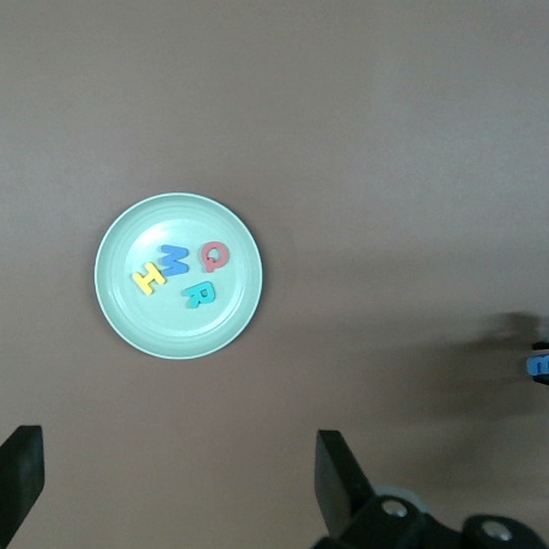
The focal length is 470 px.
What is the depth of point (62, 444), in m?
0.602
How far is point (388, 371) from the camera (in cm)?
59.2
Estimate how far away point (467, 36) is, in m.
0.545
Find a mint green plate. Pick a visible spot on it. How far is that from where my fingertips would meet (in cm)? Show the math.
Where the fingertips would meet: pixel (180, 453), depth ≈ 16.4 cm
Mint green plate: pixel (194, 313), depth ≈ 57.5 cm
Forward = object depth − fingertip depth = 57.5 − 16.4 = 41.1 cm
Right of the fingertips ≈ -0.8 cm
Down from the fingertips ≈ -1.8 cm
Distance = √(forward² + right² + down²) = √(41.1² + (-0.8)² + (-1.8)²) = 41.1 cm
